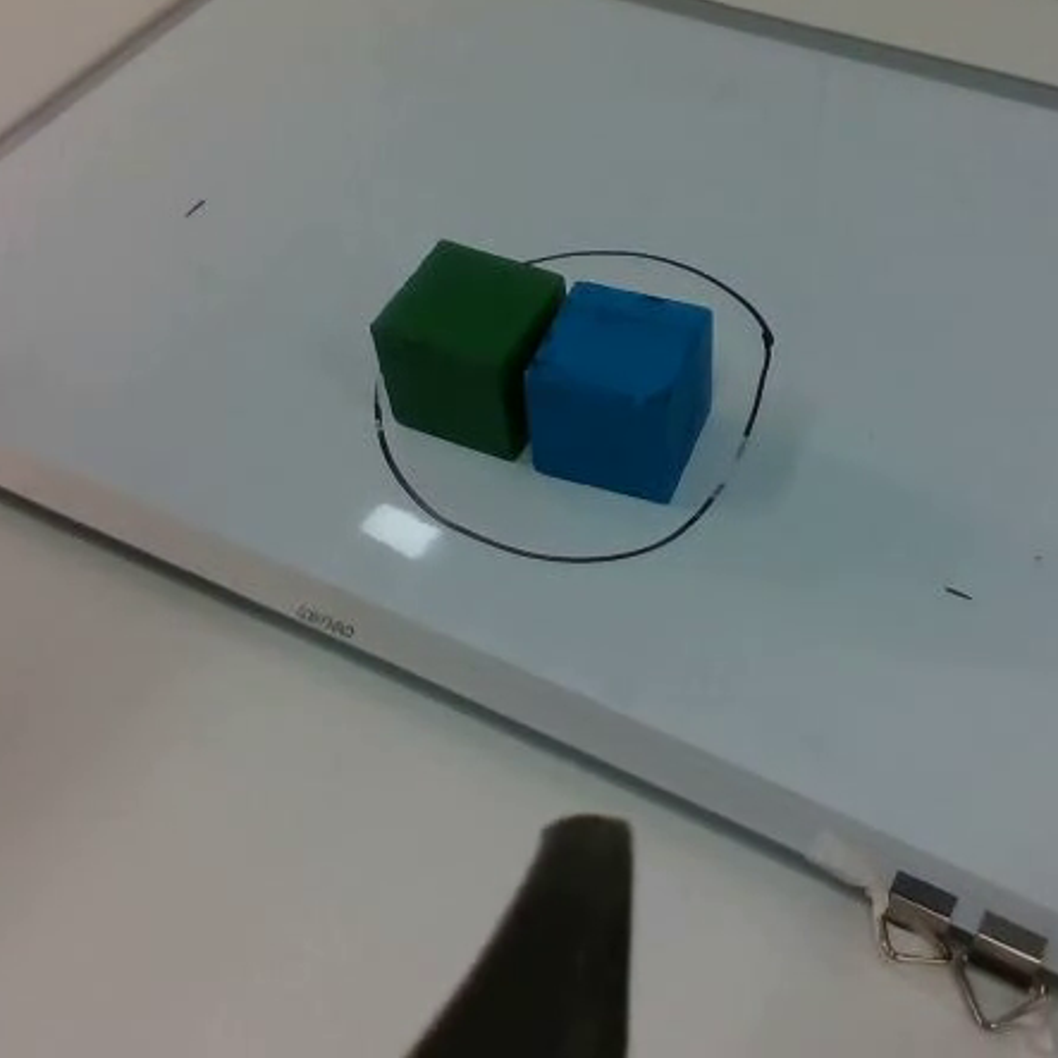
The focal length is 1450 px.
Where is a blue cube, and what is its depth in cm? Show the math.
Location: (622, 371)
Endpoints: (594, 486), (641, 294)
Size in the image = sqrt((641 - 594)^2 + (486 - 294)^2) = 198 px
True size ≈ 6.7 cm
Depth = focal length * true size / size in the image = 1450 * 6.7 / 198 = 49.1 cm
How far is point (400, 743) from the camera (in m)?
0.447
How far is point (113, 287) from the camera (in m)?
0.591
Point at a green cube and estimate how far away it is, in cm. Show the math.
Location: (457, 335)
Endpoints: (434, 432), (488, 253)
Size in the image = sqrt((488 - 434)^2 + (432 - 253)^2) = 187 px
True size ≈ 6.5 cm
Depth = focal length * true size / size in the image = 1450 * 6.5 / 187 = 50.4 cm
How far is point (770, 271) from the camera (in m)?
0.572
